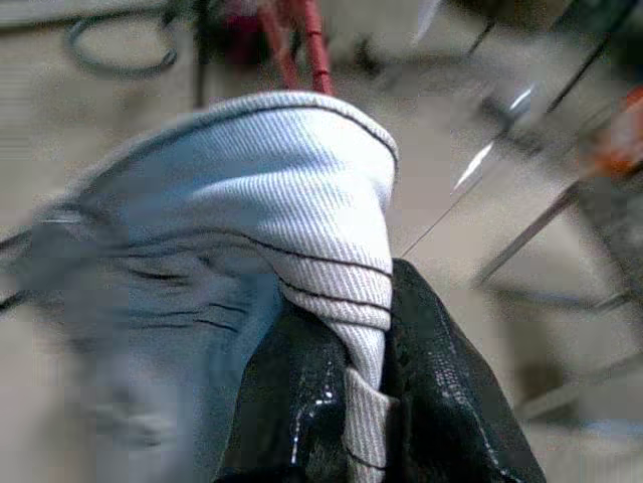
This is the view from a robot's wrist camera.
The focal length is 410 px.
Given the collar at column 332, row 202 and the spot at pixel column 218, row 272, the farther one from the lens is the spot at pixel column 218, row 272.
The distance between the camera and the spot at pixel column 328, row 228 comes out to 6.4 cm.
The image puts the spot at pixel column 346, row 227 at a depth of 6.5 cm.
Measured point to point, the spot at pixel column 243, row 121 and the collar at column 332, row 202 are 2.2 cm apart.
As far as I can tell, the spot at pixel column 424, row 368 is 6.0 cm from the camera.
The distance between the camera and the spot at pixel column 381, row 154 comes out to 7.4 cm.
